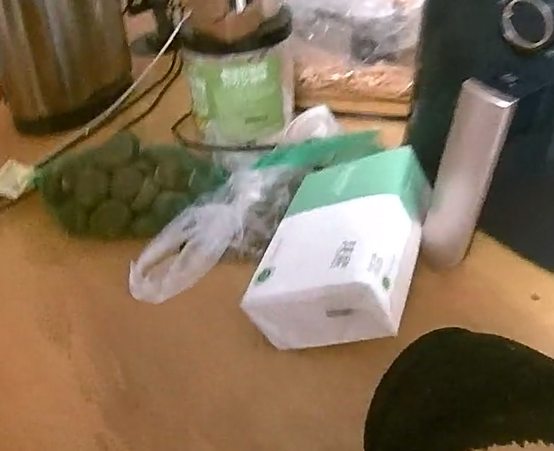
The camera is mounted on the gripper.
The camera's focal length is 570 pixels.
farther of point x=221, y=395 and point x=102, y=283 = Point x=102, y=283
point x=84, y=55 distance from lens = 57.8 cm
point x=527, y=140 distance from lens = 33.4 cm
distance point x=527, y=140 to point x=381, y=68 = 28.4 cm
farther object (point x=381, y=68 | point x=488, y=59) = Point x=381, y=68
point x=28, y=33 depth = 53.9 cm
